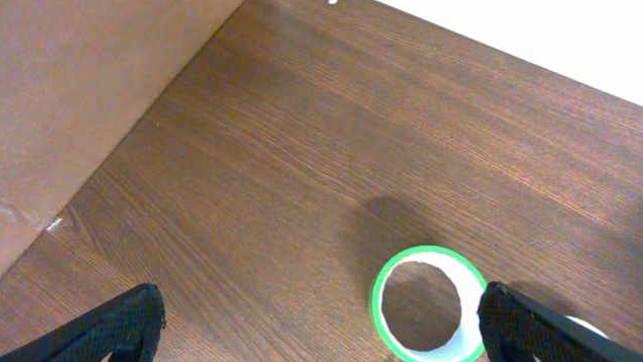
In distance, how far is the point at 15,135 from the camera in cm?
28.2

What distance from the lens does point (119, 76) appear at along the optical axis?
0.343 metres

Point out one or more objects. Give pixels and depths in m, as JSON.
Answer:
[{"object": "green tape roll", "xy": [467, 304], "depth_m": 0.283}]

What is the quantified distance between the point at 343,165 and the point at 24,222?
0.322m

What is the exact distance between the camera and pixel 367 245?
31.7cm

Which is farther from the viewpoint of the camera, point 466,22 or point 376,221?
point 466,22

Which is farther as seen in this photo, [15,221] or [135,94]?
[135,94]

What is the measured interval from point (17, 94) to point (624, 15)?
52.8 cm

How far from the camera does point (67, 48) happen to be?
11.31 inches

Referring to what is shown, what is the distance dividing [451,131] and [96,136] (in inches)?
15.03

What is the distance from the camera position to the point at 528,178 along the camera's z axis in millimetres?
330

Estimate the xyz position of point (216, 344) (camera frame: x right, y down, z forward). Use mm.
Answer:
(-95, 147, 295)

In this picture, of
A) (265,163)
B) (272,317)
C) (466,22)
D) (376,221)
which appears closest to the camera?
(272,317)

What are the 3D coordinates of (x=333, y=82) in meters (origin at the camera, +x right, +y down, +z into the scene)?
(0.014, -0.116, 0.388)

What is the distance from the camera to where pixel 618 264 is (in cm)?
29.6

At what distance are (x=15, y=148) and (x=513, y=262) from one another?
458 millimetres

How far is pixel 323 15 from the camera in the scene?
427mm

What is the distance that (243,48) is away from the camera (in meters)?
0.417
